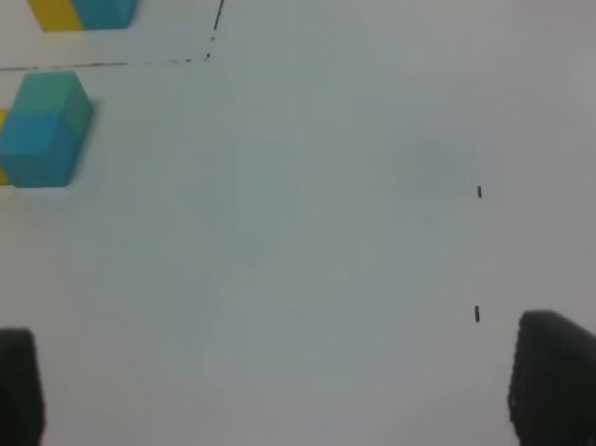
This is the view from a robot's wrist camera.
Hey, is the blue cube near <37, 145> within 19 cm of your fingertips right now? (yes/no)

No.

